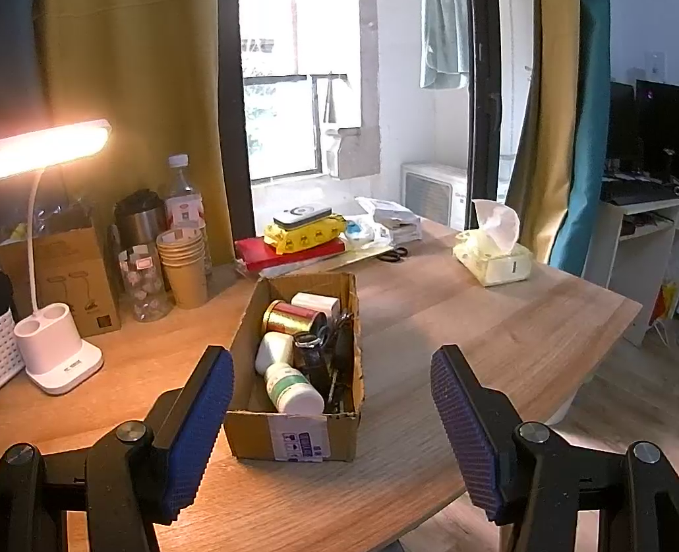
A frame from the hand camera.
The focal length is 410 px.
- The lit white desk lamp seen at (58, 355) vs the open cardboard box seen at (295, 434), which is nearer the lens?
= open cardboard box
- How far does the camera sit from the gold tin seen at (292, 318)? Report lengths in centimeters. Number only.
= 47.1
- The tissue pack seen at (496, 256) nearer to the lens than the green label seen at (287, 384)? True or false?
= false
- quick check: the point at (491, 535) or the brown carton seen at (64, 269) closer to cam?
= brown carton seen at (64, 269)
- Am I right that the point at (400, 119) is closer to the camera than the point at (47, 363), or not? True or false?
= false
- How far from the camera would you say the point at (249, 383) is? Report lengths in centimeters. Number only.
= 43.7
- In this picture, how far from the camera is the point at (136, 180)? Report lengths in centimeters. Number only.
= 62.9
